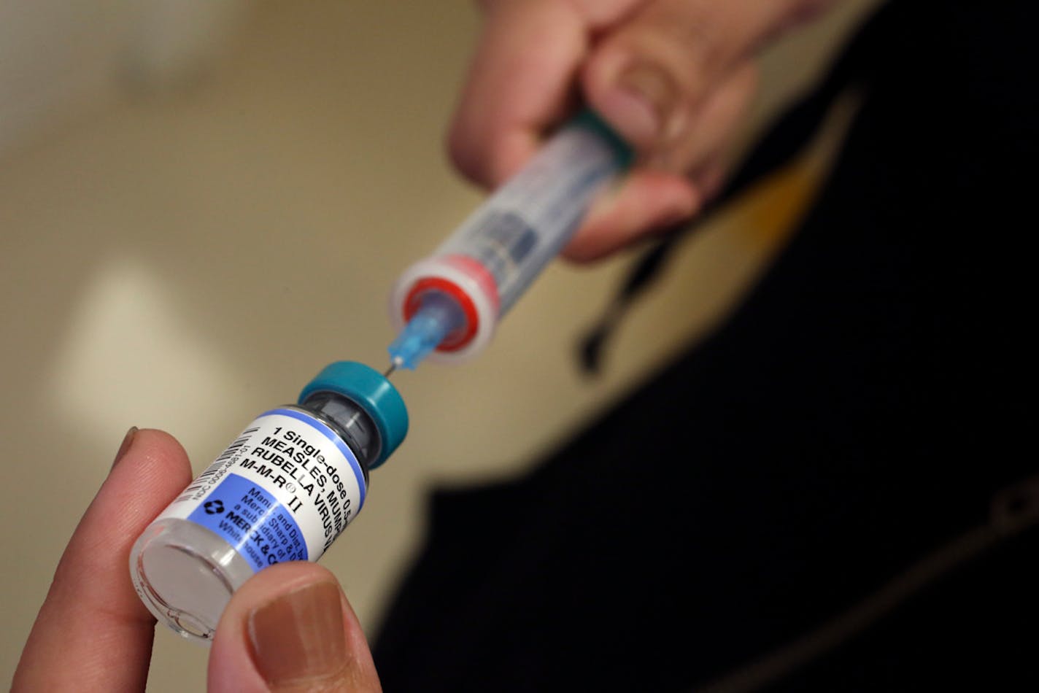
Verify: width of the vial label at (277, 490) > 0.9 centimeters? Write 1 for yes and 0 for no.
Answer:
1
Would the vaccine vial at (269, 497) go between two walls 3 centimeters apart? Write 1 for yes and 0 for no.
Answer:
1
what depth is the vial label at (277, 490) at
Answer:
11.2 centimeters.
